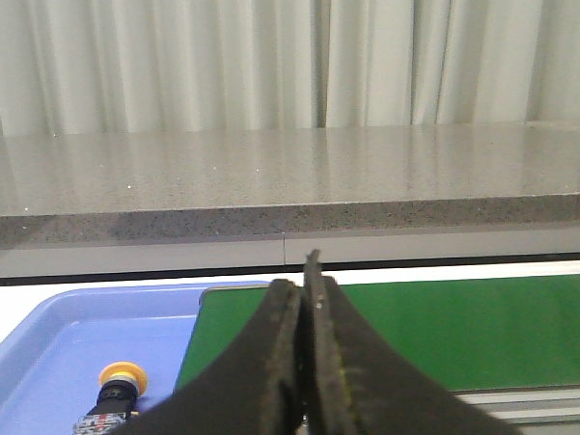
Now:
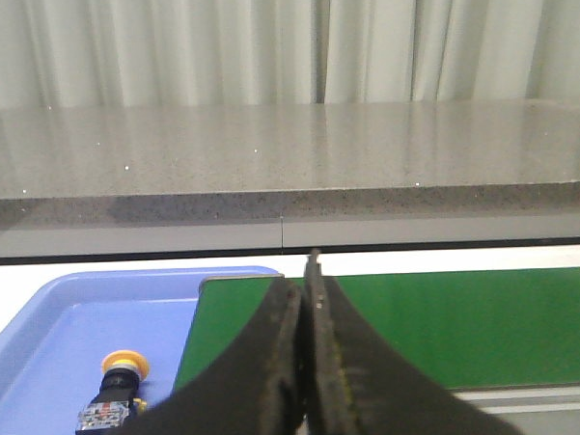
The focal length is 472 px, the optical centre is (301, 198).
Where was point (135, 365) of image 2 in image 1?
[133, 377]
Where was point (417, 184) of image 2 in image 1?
[419, 198]
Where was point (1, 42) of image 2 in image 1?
[8, 71]
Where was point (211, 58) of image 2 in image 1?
[214, 84]
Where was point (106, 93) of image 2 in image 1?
[110, 119]
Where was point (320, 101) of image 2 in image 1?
[321, 126]
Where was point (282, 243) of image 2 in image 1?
[284, 260]
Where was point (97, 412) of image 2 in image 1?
[93, 424]
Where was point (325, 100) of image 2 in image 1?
[326, 125]
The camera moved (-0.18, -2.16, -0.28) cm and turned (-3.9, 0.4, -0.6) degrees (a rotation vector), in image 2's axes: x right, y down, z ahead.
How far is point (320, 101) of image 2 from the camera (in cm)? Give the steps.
In image 1: (321, 126)
Lens distortion: small
Without the rotation = (321, 126) rotated by (3.9, -0.4, 0.6) degrees = (319, 93)
Parallax in y = 93 − 101 = -8 px, too small to triangulate
Depth ≈ 125.4 cm
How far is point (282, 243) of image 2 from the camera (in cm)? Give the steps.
In image 1: (284, 260)
Lens distortion: small
Without the rotation = (284, 260) rotated by (3.9, -0.4, 0.6) degrees = (280, 227)
Parallax in y = 227 − 243 = -16 px
Pixels from centre = 227 − 198 = 29 px
Depth = (focal length × move down − pixels from centre × move ahead) / parallax = (472 × (-2.16) − 29 × (-0.28)) / (-16) = (-1019.52 − (-8.12)) / (-16) = -1011.4 / (-16) = 63.2 cm
